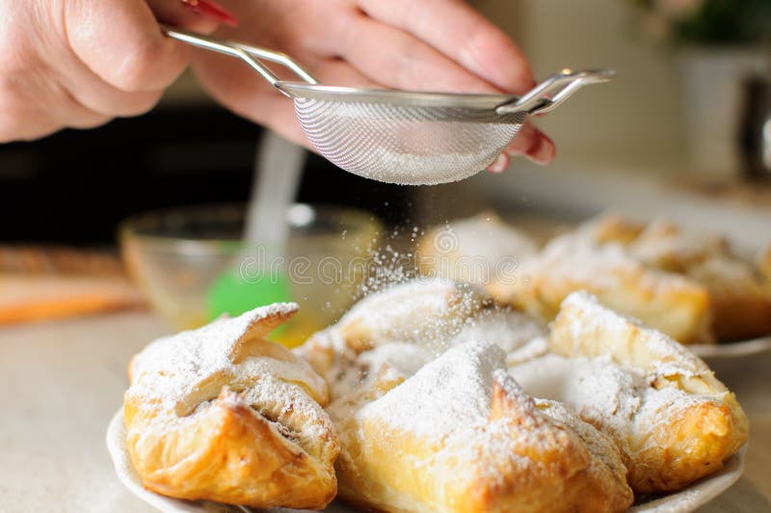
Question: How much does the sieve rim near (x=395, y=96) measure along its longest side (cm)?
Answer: Roughly 8.5 cm.

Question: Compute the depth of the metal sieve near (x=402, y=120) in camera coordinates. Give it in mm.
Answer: The depth is 430 mm.

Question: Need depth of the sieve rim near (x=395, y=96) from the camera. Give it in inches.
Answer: Estimated at 16.4 in.

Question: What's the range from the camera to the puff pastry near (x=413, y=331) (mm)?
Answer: 458 mm or so.

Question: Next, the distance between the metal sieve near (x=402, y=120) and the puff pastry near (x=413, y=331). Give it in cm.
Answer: I'd say 7.4 cm.

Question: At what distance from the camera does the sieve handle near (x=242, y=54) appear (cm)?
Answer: About 45.5 cm from the camera.

